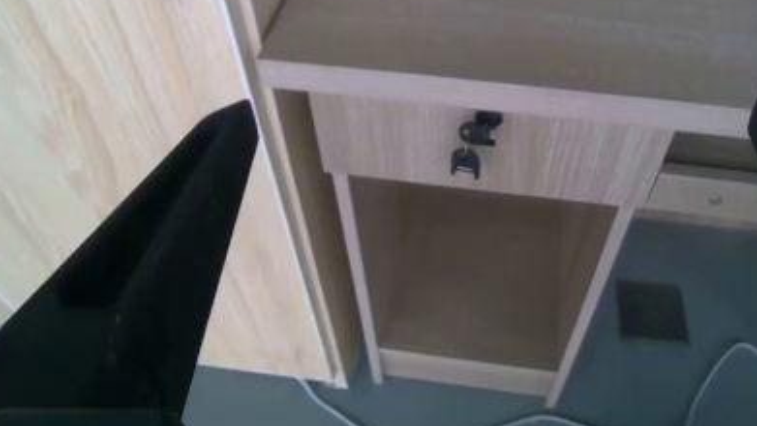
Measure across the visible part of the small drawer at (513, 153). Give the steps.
Actual size ≈ 26.5 cm
Edges: (318, 133), (657, 169)
Apparent size = √((657 - 318)² + (169 - 133)²) = 341 px
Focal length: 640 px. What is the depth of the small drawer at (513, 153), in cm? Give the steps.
Distance from the camera = focal length · actual size / apparent size = 640 · 26.5 / 341 = 49.7 cm
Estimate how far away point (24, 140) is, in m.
0.545
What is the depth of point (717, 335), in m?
0.969
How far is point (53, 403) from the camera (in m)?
0.071
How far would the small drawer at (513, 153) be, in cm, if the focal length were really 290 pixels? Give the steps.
Distance from the camera = focal length · actual size / apparent size = 290 · 26.5 / 341 = 22.5 cm
